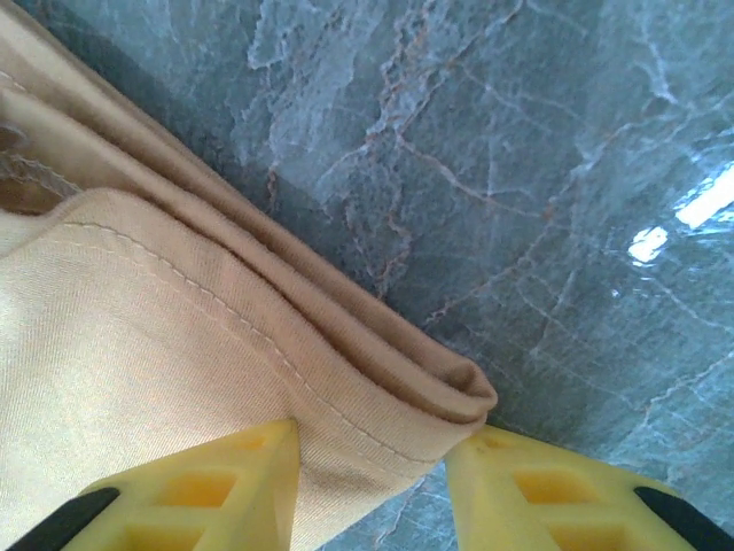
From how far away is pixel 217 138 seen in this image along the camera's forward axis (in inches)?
2.96

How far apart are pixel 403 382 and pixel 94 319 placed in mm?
59

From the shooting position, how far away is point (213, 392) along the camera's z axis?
0.267ft

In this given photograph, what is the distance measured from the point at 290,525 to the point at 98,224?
0.066m

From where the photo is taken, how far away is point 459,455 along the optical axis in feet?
0.266

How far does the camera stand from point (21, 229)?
78 millimetres

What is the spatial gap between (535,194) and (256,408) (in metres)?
0.060

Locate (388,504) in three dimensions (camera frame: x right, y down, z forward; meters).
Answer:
(0.004, 0.055, 0.105)

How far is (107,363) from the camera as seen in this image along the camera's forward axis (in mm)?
87

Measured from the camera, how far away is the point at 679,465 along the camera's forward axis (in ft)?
0.273

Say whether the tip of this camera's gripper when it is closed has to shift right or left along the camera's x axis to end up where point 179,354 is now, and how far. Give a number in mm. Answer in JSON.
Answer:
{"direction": "left", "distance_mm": 35}

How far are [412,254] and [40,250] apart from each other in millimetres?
66

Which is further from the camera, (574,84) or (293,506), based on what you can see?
(293,506)

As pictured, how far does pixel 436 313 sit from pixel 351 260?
0.71 inches

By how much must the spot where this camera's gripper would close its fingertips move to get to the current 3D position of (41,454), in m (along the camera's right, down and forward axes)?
(-0.078, 0.008, 0.012)

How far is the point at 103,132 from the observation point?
74 millimetres

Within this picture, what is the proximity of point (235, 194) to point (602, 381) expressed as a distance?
72 mm

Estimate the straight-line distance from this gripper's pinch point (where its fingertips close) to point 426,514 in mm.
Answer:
27

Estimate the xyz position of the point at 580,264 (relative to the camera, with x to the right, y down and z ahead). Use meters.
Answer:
(0.034, -0.001, 0.072)

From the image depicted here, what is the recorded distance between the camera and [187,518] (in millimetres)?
58

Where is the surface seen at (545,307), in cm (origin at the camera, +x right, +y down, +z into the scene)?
(2.9, 0.6, 7.6)

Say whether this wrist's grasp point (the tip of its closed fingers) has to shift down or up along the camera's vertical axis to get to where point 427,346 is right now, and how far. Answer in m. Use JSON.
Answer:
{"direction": "up", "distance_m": 0.022}

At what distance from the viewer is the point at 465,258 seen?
75mm
